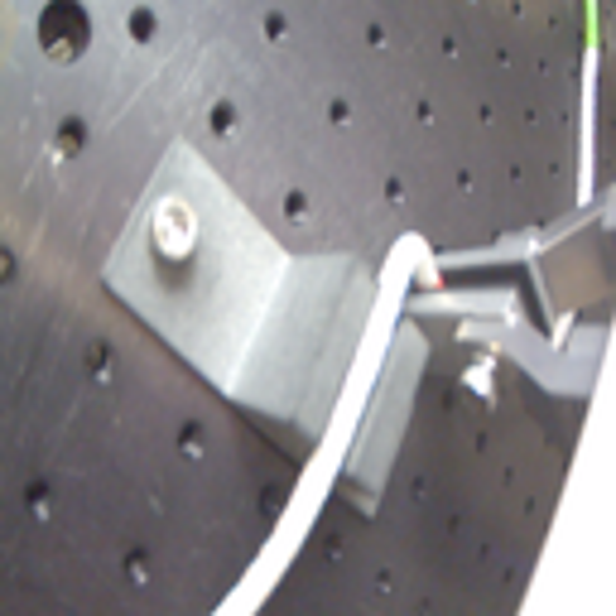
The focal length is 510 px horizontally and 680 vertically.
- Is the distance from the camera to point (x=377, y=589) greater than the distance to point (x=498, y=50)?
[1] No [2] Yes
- [1] No
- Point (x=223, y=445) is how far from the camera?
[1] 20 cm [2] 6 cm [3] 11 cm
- [3] 11 cm
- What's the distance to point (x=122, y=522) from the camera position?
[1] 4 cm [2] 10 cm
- [2] 10 cm
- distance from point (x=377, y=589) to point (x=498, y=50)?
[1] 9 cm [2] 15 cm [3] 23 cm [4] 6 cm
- [2] 15 cm
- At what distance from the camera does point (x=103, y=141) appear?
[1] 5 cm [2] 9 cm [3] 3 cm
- [2] 9 cm
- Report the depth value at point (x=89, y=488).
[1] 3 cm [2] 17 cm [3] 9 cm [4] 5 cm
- [3] 9 cm
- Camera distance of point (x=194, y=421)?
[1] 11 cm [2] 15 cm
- [1] 11 cm
